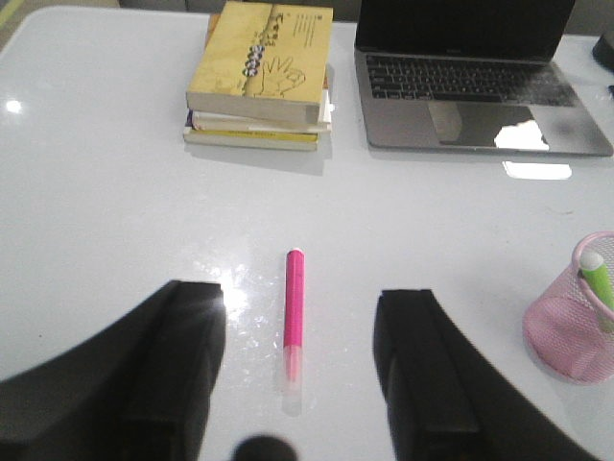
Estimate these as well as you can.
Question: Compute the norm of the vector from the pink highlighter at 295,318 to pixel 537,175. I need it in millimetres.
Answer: 345 millimetres

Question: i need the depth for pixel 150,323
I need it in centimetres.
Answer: 9.2 centimetres

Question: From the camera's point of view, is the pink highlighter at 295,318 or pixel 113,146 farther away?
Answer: pixel 113,146

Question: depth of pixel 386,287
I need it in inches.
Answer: 17.2 inches

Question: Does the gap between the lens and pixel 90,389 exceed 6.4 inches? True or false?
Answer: false

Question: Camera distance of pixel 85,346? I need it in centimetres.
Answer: 8.2 centimetres

